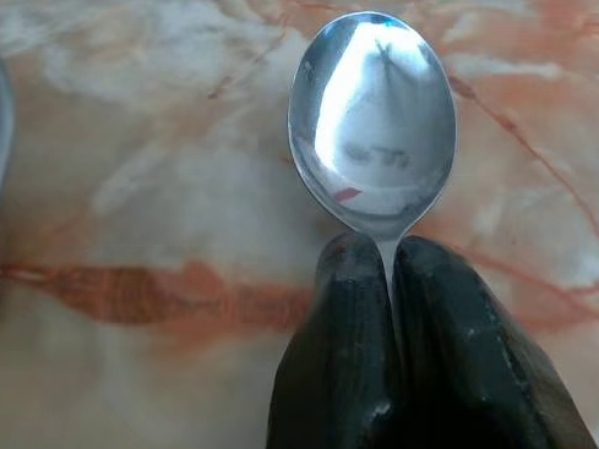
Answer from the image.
[INFO] distance the steel spoon located at (372,115) to pixel (219,392): 7.9 centimetres
[INFO] estimated depth of the steel spoon located at (372,115): 13.1 centimetres
[INFO] camera range to pixel (358,219): 12.1 centimetres
[INFO] distant one of pixel (44,11), pixel (34,89): pixel (44,11)
[INFO] pixel (199,419) range from camera: 9.3 centimetres
[INFO] pixel (71,182) minus pixel (219,392) depth: 4.2 centimetres
[INFO] range to pixel (587,23): 15.8 centimetres
[INFO] 3D distance between pixel (34,89) and pixel (71,182): 5.1 centimetres
